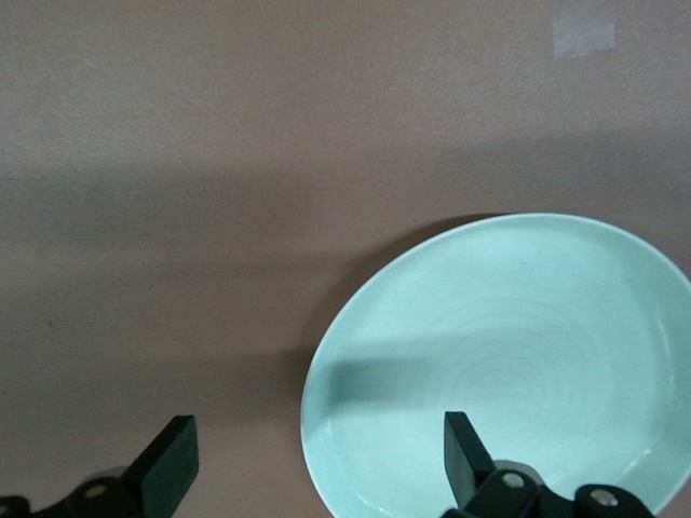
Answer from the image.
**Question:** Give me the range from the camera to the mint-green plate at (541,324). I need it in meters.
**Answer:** 0.188m or so.

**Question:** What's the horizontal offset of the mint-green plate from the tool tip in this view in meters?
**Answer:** Around 0.097m to the right.

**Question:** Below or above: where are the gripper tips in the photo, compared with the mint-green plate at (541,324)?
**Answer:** In the photo, the gripper tips are below the mint-green plate at (541,324).

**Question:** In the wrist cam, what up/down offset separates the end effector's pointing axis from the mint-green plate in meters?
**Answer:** That's 0.033m up, gripper frame.

